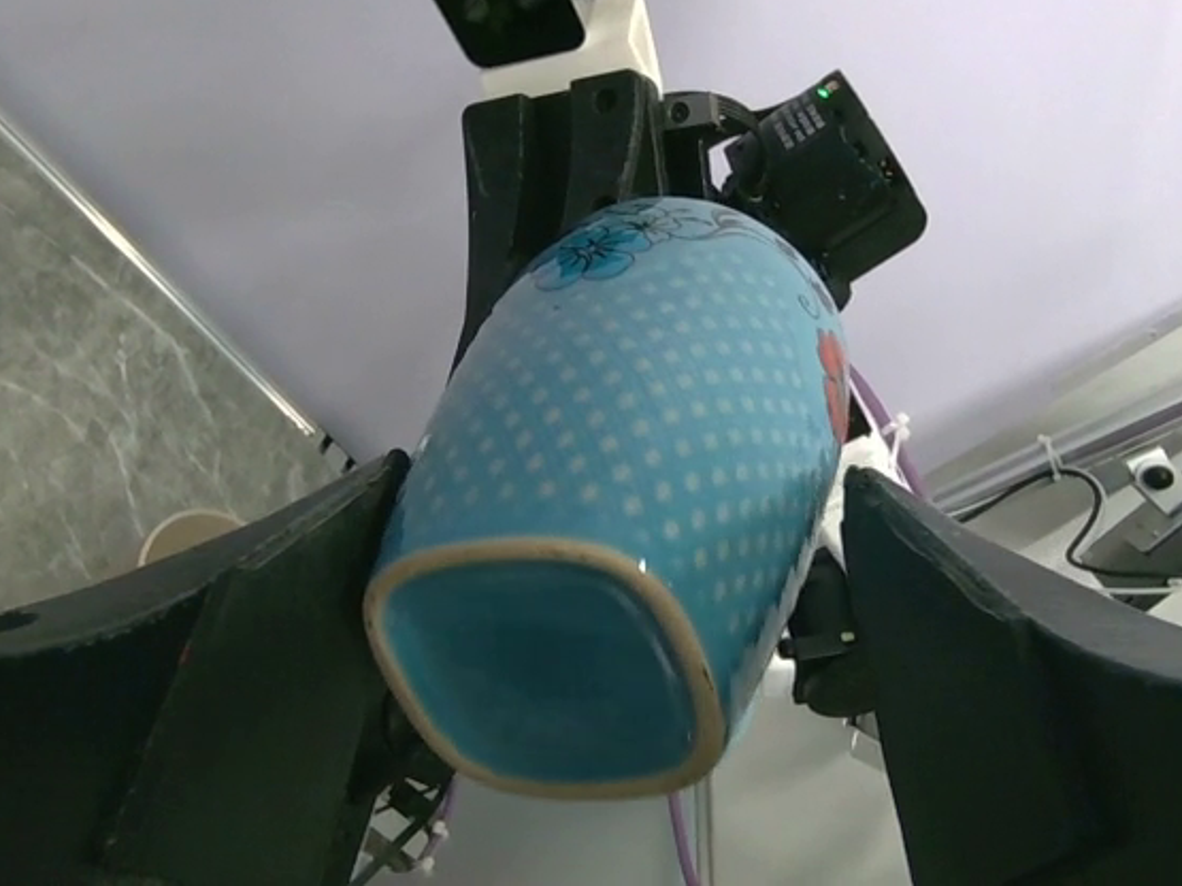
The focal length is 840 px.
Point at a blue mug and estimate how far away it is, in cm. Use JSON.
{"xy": [593, 561], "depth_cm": 10.8}
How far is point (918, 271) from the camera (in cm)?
75.9
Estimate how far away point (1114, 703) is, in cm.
6.1
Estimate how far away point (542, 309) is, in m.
0.146
